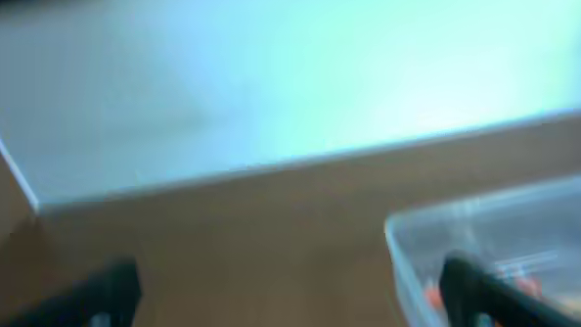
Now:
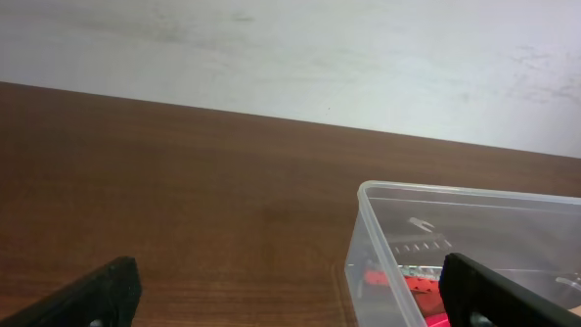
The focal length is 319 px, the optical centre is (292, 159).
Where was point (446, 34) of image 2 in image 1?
[433, 36]
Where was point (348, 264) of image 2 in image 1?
[395, 289]
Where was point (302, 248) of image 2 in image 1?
[353, 282]
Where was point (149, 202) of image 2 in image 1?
[217, 274]
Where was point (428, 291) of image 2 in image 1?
hidden
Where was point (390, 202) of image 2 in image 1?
[413, 228]
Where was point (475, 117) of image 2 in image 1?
[491, 98]
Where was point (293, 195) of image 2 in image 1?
[334, 232]
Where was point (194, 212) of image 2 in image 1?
[254, 274]
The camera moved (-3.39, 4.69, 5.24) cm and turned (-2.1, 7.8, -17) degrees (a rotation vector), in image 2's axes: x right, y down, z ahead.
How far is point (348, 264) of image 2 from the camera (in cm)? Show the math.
In image 1: (395, 289)
Lens distortion: small
Without the rotation = (395, 289) rotated by (2.1, -7.8, 17) degrees = (310, 290)
Parallax in x = 310 - 348 = -38 px
Pixels from centre = 310 - 292 = 18 px
Depth = (focal length * move right - pixels from centre * move ahead) / parallax = (319 * (-3.39) - 18 * 5.24) / (-38) = (-1081.41 - 94.32) / (-38) = -1175.73 / (-38) = 30.9 cm
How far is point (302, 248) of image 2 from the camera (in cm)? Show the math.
In image 1: (353, 282)
Lens distortion: small
Without the rotation = (353, 282) rotated by (2.1, -7.8, 17) degrees = (273, 274)
Parallax in x = 273 - 302 = -29 px
Pixels from centre = 273 - 292 = -19 px
Depth = (focal length * move right - pixels from centre * move ahead) / parallax = (319 * (-3.39) - (-19) * 5.24) / (-29) = (-1081.41 - (-99.56)) / (-29) = -981.85 / (-29) = 33.9 cm
